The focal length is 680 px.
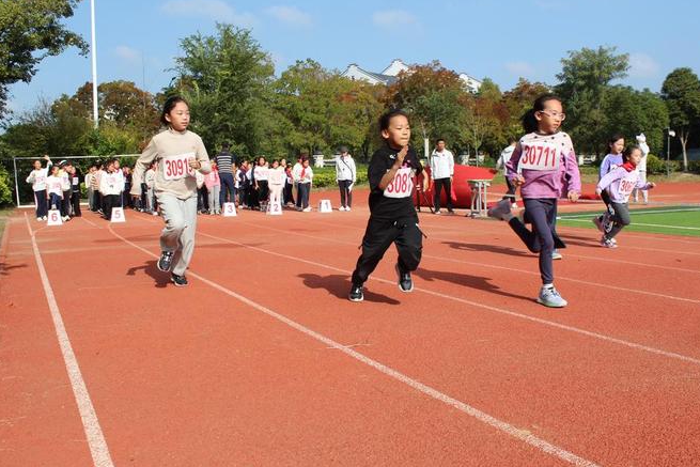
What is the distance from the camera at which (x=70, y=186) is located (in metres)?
23.1

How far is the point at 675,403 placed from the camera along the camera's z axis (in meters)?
4.05

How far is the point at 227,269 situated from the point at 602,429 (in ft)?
22.8

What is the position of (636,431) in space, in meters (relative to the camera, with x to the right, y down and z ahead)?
(1.55, 1.07, 3.65)

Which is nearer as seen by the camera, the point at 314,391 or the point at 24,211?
the point at 314,391

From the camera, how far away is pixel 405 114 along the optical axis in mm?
6768

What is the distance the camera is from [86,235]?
1661 centimetres

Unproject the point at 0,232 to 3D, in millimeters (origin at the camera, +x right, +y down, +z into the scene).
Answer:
(-9232, -28, 17896)

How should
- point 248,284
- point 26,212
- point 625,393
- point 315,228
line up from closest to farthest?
point 625,393, point 248,284, point 315,228, point 26,212

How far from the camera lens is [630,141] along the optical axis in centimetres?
5512

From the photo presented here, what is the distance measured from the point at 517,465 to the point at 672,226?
13.4 m

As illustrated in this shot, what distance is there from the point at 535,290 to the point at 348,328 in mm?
2846

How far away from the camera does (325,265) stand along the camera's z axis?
1008 cm

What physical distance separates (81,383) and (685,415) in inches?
153

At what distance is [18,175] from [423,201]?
19264 millimetres

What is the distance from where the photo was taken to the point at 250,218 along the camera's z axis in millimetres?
20944

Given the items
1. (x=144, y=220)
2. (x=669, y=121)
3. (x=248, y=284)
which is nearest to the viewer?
(x=248, y=284)

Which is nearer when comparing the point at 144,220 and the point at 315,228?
the point at 315,228

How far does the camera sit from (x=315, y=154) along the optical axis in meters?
78.1

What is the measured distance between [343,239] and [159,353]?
331 inches

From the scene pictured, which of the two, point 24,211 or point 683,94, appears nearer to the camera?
point 24,211

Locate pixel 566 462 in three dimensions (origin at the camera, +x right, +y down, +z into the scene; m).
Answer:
(1.06, 1.12, 3.29)

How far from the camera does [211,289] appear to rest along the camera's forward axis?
8.28 metres
